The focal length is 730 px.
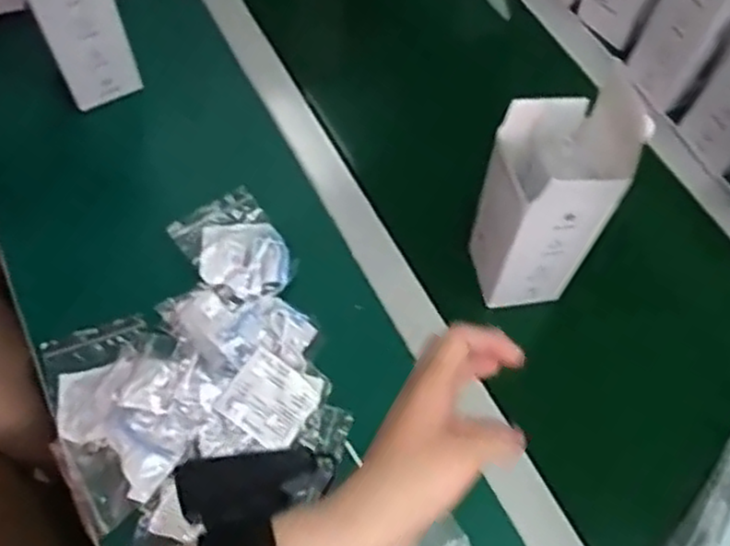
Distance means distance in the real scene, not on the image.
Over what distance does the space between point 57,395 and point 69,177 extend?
0.897ft

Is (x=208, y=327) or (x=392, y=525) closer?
(x=392, y=525)

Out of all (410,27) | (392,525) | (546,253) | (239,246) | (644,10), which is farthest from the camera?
(410,27)

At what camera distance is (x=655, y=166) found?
0.778m

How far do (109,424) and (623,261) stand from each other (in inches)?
21.47

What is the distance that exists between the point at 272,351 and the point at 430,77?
65.6 centimetres

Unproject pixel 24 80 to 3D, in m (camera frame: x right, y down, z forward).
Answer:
(-0.366, -0.207, 0.788)

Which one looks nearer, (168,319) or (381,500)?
(381,500)

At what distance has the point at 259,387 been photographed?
2.015 feet

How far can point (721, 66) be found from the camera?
2.363 ft

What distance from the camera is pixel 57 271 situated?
2.594 ft

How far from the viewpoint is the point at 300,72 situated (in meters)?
1.214

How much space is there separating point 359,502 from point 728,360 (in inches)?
21.67

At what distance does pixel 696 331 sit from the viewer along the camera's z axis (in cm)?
75.4

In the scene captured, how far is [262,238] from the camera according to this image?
0.693m

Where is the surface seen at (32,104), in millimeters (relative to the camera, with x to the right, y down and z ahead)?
(-358, -182, 789)

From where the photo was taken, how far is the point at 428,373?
35.7 cm

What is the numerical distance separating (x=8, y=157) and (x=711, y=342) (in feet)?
2.534

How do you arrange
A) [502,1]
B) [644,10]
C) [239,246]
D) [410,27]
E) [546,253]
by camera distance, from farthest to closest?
[410,27], [502,1], [644,10], [239,246], [546,253]

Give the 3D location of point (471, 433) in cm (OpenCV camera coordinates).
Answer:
(4.9, 7.4, 33.5)

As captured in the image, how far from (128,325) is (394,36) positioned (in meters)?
0.705

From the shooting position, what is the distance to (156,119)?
0.773m
